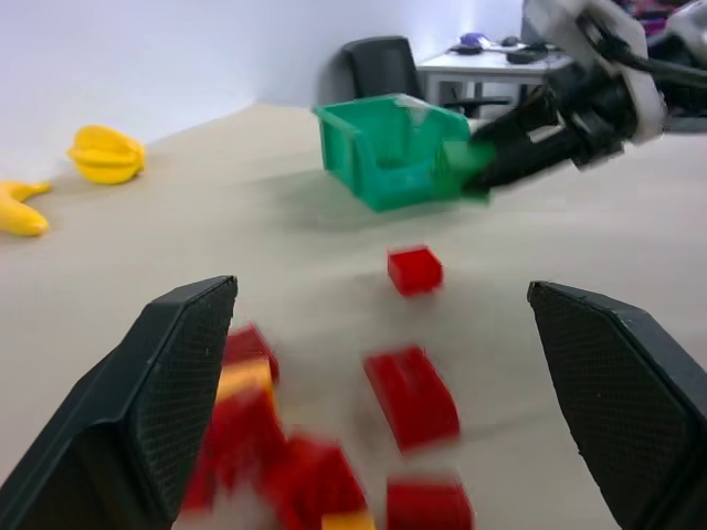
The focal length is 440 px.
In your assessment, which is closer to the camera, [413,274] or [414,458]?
[414,458]

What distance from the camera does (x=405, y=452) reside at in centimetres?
20.3

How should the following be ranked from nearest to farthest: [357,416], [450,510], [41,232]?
[450,510], [357,416], [41,232]

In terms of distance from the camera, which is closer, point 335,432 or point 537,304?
point 537,304

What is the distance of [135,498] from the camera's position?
61 mm

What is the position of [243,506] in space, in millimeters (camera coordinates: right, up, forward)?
(-47, -103, 185)

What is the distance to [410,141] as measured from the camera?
0.537 metres

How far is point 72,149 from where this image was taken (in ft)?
1.753

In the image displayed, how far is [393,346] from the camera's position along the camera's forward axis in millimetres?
263

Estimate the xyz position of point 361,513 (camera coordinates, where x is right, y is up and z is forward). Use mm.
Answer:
(3, -95, 166)

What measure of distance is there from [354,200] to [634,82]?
0.280 meters

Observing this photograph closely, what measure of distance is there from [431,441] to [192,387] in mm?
159

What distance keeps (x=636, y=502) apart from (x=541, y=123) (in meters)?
0.279

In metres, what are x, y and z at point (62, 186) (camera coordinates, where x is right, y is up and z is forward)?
(-0.384, 0.107, 0.568)

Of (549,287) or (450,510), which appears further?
(450,510)

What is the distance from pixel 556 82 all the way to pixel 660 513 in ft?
0.891

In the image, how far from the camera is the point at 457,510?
15.9 cm

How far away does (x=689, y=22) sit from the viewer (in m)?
0.240

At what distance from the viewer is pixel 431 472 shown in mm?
192

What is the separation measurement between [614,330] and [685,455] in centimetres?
2.0

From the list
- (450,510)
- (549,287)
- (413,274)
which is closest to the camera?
(549,287)

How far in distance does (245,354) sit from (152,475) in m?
0.175

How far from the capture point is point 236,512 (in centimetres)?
18.4
